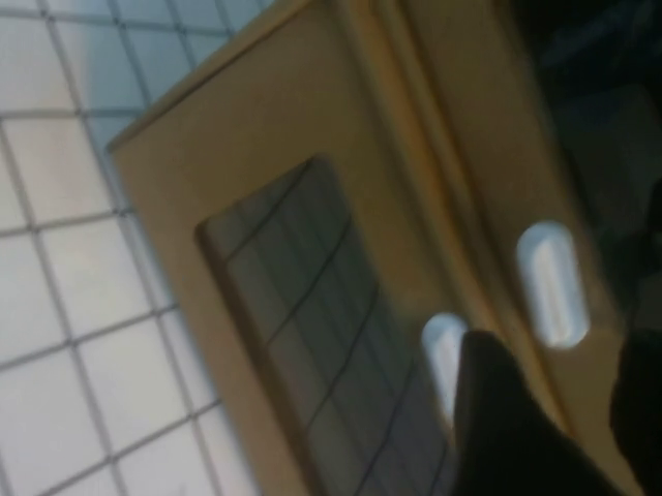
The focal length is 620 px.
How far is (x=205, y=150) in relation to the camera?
0.253 m

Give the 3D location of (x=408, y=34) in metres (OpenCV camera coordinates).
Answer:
(0.028, -0.073, 0.207)

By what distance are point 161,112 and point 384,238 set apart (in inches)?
4.40

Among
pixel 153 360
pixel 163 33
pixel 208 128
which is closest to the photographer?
pixel 208 128

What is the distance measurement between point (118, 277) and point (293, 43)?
13.9cm

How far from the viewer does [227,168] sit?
0.823 ft

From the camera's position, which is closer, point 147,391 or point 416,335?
point 416,335

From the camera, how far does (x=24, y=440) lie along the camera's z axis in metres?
0.239

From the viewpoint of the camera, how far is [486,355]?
101mm

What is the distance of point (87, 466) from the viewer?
252 millimetres

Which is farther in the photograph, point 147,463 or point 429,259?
point 147,463

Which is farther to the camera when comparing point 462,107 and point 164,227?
point 164,227

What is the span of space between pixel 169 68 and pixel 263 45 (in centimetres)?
15.1

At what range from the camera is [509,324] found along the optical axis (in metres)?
0.219

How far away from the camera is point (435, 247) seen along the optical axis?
0.716 ft

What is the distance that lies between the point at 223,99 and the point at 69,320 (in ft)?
0.377

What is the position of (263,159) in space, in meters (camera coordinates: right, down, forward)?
(-0.023, -0.037, 0.241)

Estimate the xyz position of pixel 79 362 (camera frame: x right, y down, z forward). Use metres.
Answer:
(-0.102, 0.045, 0.264)

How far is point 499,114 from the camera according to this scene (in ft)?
0.669

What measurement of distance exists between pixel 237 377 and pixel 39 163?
13.0 cm

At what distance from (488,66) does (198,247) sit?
0.141m

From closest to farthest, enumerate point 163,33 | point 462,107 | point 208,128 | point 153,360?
point 462,107, point 208,128, point 153,360, point 163,33

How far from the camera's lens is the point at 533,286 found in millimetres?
205
